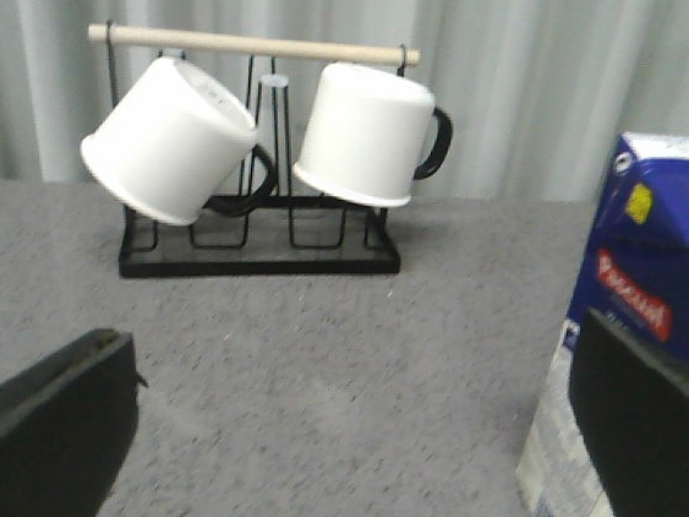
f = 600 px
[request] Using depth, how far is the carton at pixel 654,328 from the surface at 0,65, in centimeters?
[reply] Looks like 59.6 centimetres.
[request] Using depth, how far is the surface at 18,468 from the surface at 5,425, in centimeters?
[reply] Looks like 0.6 centimetres.
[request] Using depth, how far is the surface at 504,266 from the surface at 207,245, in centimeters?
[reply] Looks like 27.2 centimetres.
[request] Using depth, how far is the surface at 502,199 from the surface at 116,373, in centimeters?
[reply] Looks like 65.5 centimetres.
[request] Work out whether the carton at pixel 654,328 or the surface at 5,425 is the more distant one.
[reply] It's the carton at pixel 654,328.
